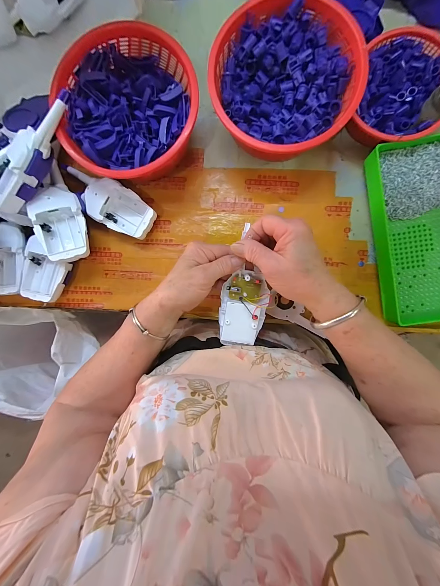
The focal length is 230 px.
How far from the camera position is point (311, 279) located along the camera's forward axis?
23.6cm

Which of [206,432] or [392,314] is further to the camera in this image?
[392,314]

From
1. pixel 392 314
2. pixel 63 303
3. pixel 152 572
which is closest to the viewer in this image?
pixel 152 572

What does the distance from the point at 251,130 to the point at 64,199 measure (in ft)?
0.87

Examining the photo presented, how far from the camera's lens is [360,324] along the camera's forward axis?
0.806ft

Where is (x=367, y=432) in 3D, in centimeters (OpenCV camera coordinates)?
(13.4, 12.7, 20.7)

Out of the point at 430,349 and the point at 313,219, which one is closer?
the point at 313,219

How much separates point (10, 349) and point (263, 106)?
0.84 m

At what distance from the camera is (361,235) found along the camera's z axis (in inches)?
13.45

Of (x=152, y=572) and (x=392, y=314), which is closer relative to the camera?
(x=152, y=572)

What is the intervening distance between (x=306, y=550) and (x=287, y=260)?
220 mm

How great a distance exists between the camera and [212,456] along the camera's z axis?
183mm

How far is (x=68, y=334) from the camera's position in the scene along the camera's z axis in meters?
0.43

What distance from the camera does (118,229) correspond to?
336mm

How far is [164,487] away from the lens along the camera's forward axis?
16.7cm

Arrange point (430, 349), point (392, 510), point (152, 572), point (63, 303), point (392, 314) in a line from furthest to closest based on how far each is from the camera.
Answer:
1. point (430, 349)
2. point (63, 303)
3. point (392, 314)
4. point (392, 510)
5. point (152, 572)

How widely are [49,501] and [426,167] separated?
543mm

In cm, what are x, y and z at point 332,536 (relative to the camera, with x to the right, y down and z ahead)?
(7.2, 15.6, 14.6)

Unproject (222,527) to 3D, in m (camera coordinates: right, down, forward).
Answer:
(0.002, 0.158, 0.153)

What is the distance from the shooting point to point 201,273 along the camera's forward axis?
0.27 metres

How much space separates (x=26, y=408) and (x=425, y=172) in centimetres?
78.8

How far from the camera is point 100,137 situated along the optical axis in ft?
0.98

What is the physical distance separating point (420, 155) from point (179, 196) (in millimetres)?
341
